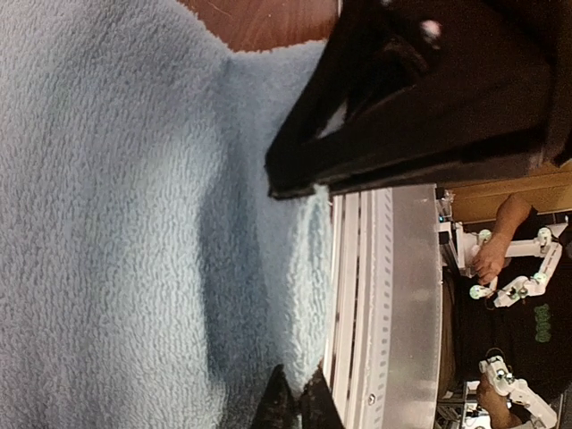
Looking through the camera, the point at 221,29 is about 0.13 m away.
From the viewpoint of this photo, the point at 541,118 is 0.05 m away.
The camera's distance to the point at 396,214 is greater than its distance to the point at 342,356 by 0.14 m.
